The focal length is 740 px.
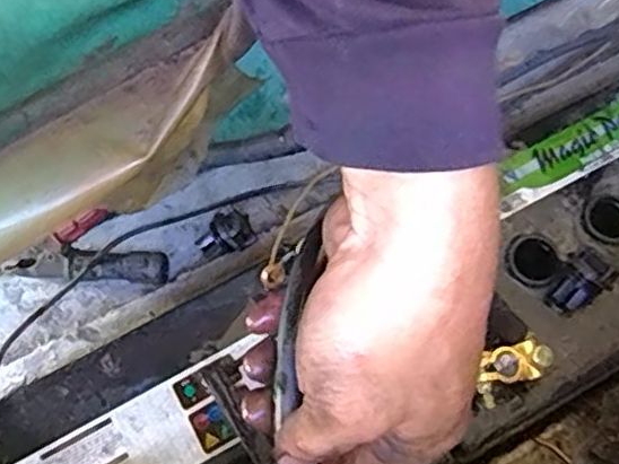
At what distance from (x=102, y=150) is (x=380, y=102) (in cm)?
11.3

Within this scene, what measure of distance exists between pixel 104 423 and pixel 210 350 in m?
0.075

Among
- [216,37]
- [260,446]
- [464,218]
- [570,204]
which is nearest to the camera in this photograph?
[464,218]

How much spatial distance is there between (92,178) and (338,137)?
0.098m

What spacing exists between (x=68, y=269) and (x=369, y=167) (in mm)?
335

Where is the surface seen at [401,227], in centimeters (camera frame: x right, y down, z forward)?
(2.8, -0.1, 22.6)

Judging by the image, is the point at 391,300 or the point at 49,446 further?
the point at 49,446

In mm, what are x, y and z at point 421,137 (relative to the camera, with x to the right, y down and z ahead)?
(33, -28, 219)

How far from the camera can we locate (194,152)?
36.7cm

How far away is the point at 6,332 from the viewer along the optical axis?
513 millimetres

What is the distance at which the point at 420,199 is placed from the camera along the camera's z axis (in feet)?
0.728

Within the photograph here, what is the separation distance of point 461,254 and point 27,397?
1.032 feet

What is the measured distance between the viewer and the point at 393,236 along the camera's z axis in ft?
0.746

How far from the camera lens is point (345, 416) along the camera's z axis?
240 mm

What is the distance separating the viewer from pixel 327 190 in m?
0.562

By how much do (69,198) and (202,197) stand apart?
28.5cm

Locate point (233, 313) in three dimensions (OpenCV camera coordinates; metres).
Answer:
(-0.048, 0.051, 0.457)

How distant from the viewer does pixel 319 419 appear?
0.817 feet

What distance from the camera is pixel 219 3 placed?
0.925 ft

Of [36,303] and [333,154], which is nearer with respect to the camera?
[333,154]

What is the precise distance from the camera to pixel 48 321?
1.687 ft

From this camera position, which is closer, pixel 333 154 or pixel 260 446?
pixel 333 154

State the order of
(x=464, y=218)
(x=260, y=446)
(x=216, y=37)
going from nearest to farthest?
(x=464, y=218) → (x=216, y=37) → (x=260, y=446)
